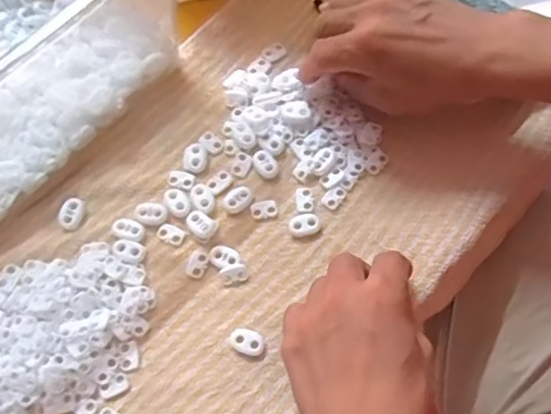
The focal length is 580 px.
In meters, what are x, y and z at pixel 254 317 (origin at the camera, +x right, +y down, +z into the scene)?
(-0.013, 0.074, 0.390)

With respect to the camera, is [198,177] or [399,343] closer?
[399,343]

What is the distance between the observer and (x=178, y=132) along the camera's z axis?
0.447 meters

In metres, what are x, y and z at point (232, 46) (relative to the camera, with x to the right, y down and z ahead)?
(-0.033, -0.127, 0.470)

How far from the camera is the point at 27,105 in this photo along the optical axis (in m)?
0.420

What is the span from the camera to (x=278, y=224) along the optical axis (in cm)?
41.5

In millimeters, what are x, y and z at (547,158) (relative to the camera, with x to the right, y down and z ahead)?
(210, -38, 435)

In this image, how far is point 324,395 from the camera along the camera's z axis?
301mm

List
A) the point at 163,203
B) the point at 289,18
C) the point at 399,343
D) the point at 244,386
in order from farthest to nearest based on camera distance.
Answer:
the point at 289,18 → the point at 163,203 → the point at 244,386 → the point at 399,343

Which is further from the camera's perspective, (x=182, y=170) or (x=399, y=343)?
(x=182, y=170)

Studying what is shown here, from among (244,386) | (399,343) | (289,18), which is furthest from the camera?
(289,18)

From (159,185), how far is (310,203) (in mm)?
109

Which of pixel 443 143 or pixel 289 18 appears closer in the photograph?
pixel 443 143

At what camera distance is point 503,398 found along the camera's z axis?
0.455 meters

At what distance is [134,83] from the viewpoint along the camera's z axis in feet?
1.379

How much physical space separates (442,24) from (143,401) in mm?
304

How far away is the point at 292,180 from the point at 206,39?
13.7 cm

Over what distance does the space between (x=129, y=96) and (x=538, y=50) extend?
275mm

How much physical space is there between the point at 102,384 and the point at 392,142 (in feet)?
0.847

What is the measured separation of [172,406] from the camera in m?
0.372

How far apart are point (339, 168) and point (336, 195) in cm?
2.0

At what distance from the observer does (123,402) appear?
0.373 metres

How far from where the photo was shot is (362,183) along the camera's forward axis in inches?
16.55
